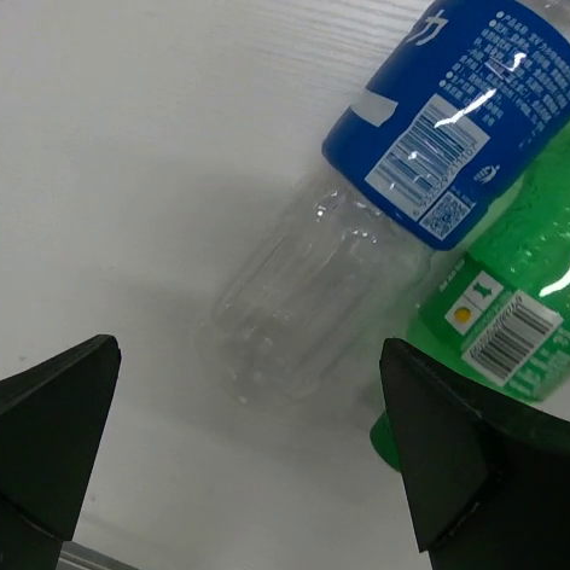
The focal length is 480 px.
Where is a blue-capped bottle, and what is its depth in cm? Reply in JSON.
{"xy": [486, 77], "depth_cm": 13.8}
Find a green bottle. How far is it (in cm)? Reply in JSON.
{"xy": [551, 283], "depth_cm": 15.6}
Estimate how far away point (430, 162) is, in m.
0.147
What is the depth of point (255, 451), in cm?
27.1
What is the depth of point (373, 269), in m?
0.224
